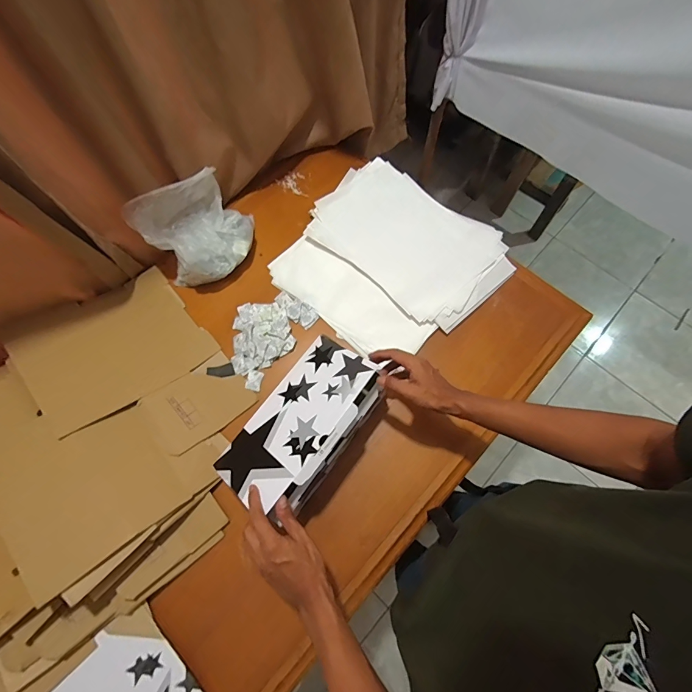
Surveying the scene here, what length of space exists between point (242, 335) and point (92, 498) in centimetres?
37.2

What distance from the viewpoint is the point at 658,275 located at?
165.7 centimetres

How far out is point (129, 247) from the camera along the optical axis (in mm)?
805

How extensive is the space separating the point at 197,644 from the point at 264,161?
3.084 feet

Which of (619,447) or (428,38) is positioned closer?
(619,447)

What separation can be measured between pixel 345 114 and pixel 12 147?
0.612 metres

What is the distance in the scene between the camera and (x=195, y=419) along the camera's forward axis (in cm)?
71.7

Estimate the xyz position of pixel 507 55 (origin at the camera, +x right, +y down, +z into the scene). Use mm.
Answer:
(377, -678, 881)

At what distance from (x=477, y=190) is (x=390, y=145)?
0.843 m

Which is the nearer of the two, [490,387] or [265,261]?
[490,387]

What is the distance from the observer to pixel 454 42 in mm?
895

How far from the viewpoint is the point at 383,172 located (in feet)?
2.950

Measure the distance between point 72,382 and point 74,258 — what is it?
0.743 ft

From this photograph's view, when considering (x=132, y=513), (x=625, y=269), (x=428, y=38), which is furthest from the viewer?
(x=625, y=269)

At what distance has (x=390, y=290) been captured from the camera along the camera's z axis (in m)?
0.797

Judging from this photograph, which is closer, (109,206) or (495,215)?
(109,206)

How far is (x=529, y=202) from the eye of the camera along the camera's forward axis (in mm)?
1669

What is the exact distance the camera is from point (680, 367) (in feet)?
5.064

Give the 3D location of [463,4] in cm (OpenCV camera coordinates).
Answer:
(25.5, -74.2, 82.0)

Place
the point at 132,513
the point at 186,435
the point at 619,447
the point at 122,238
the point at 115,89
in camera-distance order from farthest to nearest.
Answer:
the point at 122,238 > the point at 186,435 > the point at 132,513 > the point at 115,89 > the point at 619,447

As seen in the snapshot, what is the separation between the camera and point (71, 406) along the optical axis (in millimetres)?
674

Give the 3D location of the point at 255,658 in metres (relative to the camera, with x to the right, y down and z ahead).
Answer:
(-0.149, 0.513, 0.620)

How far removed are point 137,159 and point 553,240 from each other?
65.39 inches
